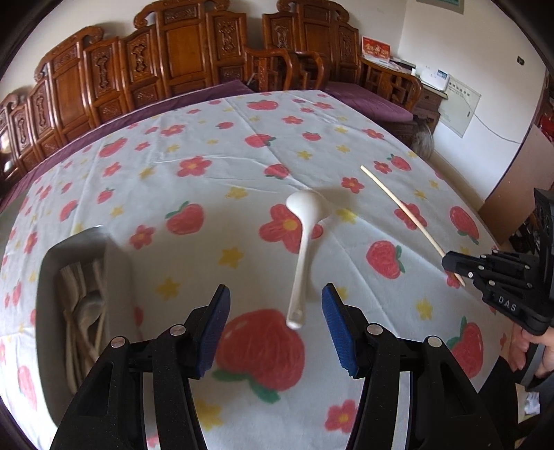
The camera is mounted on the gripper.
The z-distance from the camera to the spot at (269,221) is 24 cm.
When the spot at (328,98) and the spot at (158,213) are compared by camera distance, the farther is the spot at (328,98).
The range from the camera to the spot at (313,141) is 36 cm.
